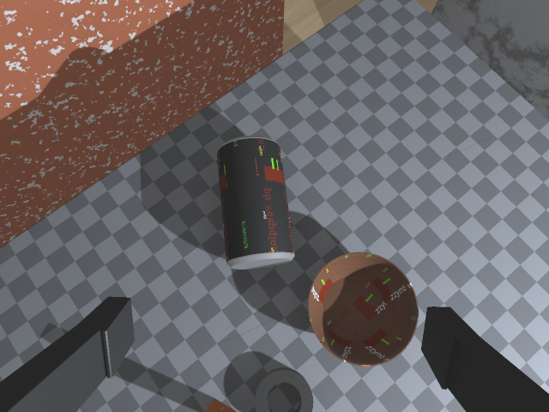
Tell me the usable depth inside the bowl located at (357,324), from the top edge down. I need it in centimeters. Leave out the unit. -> 4.1
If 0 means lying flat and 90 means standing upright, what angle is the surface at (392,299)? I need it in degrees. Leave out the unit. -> 57
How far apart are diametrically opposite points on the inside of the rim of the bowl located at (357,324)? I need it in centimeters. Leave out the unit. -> 9.7
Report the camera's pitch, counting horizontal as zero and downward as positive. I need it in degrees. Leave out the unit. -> 74
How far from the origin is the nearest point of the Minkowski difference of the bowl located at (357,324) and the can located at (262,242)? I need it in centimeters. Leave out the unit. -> 2.8
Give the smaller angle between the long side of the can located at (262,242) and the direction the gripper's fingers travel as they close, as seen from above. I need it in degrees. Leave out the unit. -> 81
